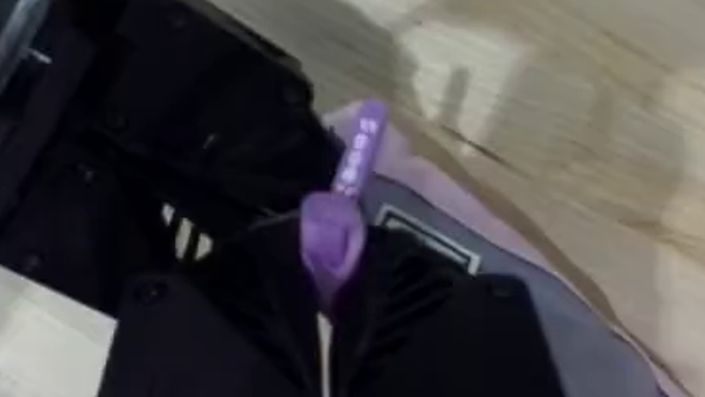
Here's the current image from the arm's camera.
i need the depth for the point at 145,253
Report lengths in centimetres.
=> 18.9 centimetres
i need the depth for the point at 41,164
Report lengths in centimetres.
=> 17.5 centimetres
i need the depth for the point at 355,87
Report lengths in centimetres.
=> 31.2 centimetres
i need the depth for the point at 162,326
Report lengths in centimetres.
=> 16.1 centimetres
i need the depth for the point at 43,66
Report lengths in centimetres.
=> 15.5 centimetres
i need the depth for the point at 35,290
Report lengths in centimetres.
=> 36.0 centimetres
